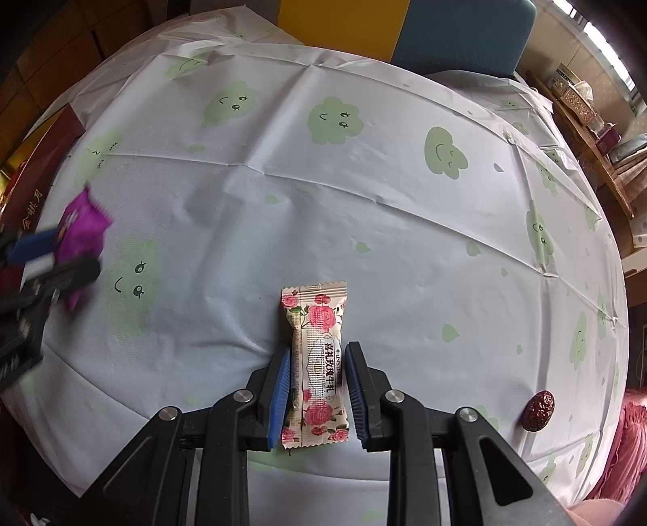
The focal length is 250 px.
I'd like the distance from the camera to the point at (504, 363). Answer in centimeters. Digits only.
12.9
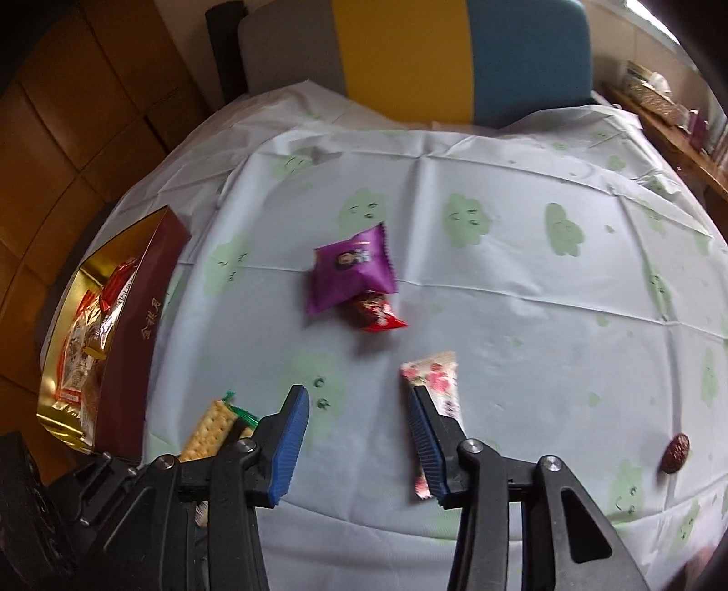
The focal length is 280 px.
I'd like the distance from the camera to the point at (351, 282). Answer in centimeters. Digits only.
18.7
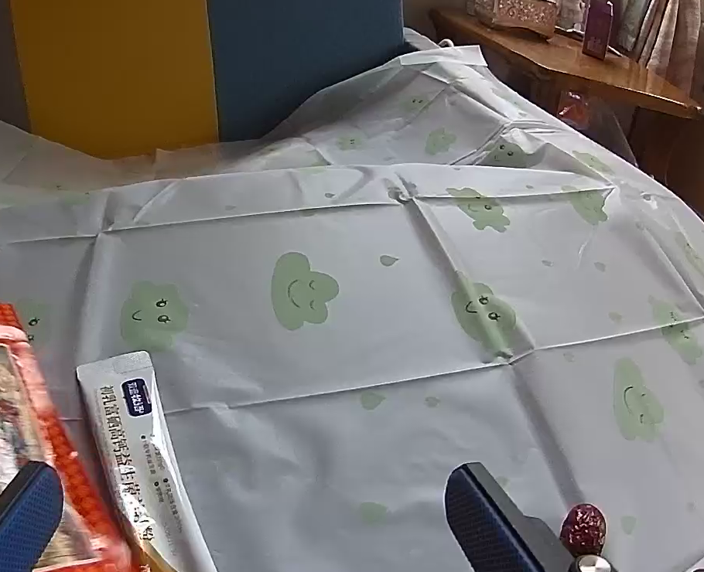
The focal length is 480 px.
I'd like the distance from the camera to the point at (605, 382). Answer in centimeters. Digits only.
27.7
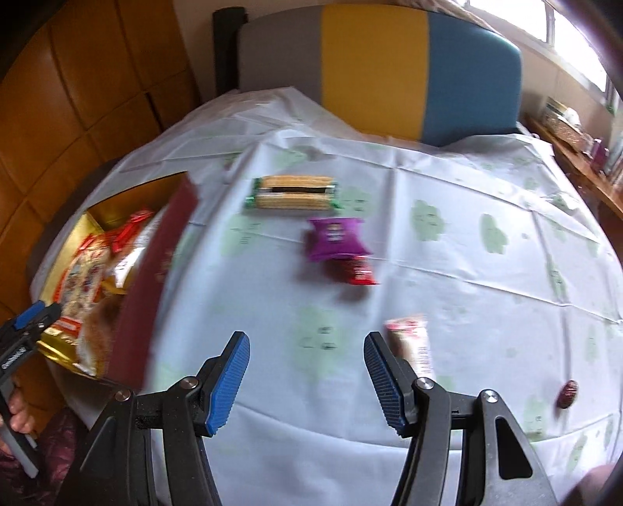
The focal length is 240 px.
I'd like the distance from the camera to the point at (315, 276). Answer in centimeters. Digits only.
22.7
